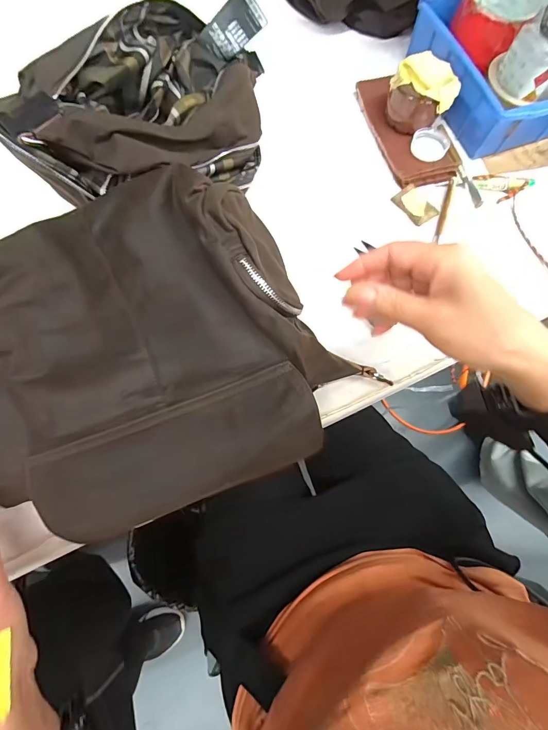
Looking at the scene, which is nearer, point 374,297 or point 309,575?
point 374,297

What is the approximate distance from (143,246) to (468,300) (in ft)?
0.811

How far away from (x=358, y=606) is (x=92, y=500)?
247 millimetres

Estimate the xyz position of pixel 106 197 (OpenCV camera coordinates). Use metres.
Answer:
(-0.135, -0.135, 0.281)

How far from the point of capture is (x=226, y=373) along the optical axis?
0.290m

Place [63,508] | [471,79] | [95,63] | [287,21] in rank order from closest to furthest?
[63,508] < [95,63] < [471,79] < [287,21]

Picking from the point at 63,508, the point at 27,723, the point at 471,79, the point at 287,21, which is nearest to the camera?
the point at 27,723

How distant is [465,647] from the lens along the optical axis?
0.696 feet

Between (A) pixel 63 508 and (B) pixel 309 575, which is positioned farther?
(B) pixel 309 575

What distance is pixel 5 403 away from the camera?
10.08 inches

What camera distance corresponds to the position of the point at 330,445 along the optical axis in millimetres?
482

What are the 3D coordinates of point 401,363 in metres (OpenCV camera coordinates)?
(0.126, -0.002, 0.343)

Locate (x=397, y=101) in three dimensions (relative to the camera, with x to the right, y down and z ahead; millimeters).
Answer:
(137, -293, 387)

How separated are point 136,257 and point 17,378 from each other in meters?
0.130

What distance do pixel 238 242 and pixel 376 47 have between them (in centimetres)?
40.3

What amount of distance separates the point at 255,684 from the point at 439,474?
343 millimetres

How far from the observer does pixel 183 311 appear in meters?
0.298

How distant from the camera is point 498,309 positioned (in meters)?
0.209

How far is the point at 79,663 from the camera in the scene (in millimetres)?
516

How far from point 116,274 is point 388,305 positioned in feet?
0.730

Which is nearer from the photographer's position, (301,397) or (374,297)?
(374,297)

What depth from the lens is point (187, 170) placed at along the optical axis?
27.8cm

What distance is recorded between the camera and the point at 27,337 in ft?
0.895
